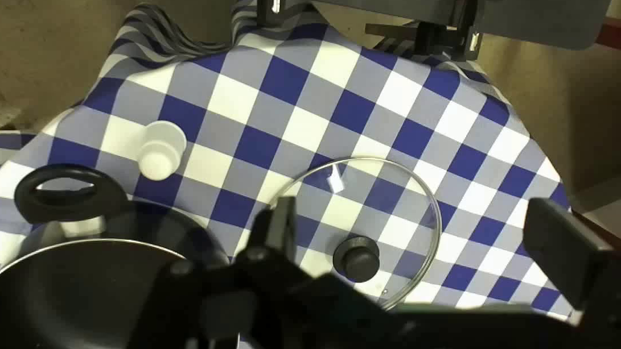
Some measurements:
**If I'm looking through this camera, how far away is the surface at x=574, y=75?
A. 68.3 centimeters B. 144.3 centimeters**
B

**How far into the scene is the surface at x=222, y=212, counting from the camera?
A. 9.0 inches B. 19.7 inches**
B

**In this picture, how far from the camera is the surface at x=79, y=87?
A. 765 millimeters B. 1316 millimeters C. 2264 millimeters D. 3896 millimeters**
B

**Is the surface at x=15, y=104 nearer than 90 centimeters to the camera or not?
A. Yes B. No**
B

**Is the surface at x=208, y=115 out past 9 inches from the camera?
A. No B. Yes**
B

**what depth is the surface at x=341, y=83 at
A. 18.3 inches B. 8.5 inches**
A

